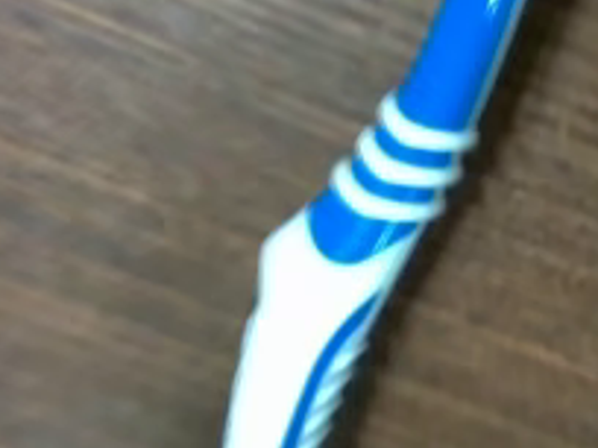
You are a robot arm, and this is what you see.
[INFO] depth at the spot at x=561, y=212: 8.6 centimetres
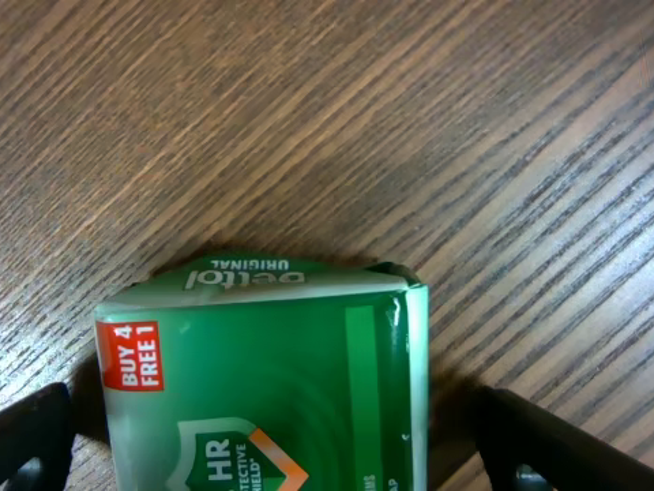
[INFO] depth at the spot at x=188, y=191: 9.0 centimetres
